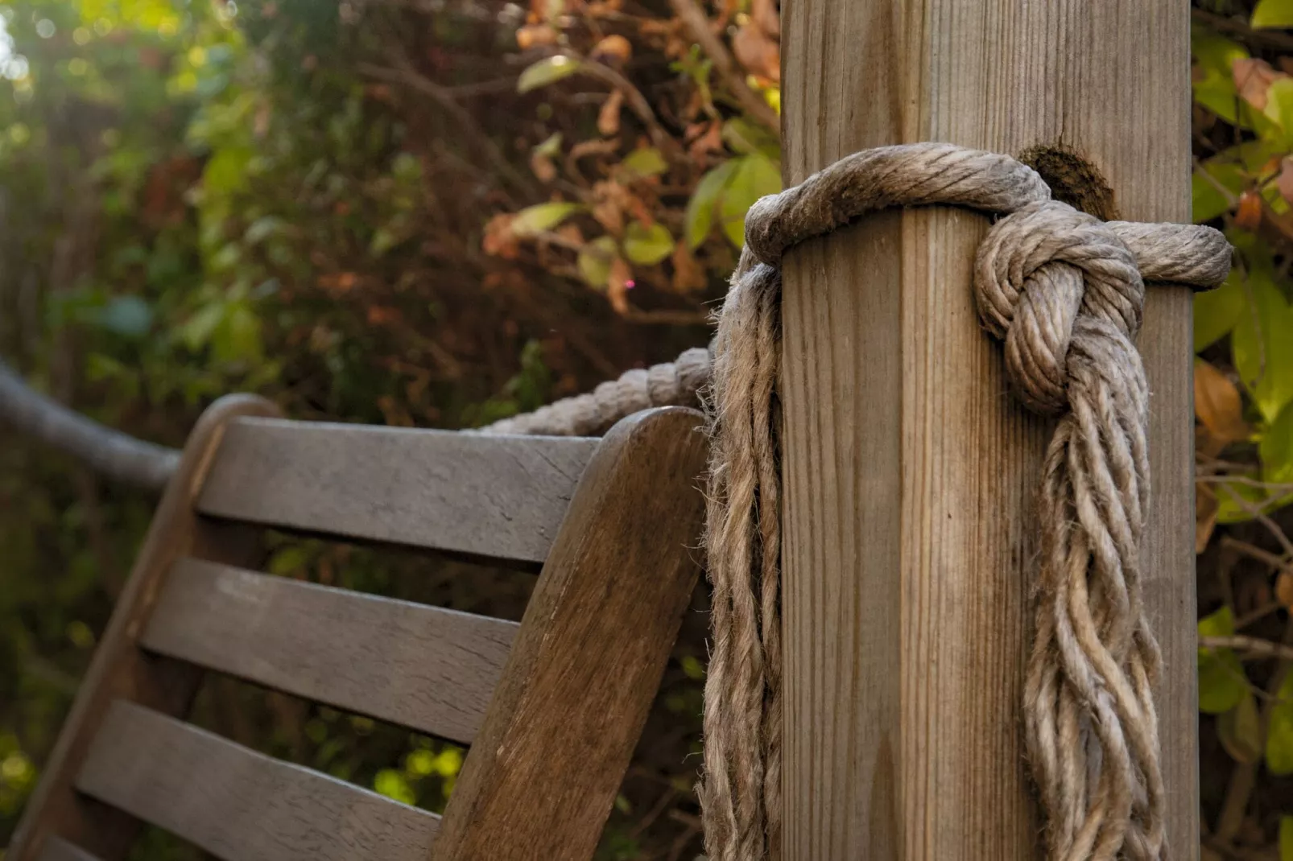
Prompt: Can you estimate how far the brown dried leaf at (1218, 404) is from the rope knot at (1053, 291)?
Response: Straight line: 0.270 m.

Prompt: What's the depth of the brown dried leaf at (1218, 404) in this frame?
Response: Looks like 0.769 m.

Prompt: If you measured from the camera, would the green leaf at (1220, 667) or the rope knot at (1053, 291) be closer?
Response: I'd say the rope knot.

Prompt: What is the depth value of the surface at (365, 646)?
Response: I'd estimate 0.783 m.

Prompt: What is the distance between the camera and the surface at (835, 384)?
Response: About 0.579 m from the camera.

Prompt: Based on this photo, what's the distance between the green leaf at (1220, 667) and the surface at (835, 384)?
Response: I get 0.351 m.

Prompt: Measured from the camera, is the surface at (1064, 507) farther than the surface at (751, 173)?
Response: no

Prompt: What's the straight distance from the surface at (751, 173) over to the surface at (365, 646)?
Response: approx 0.329 m

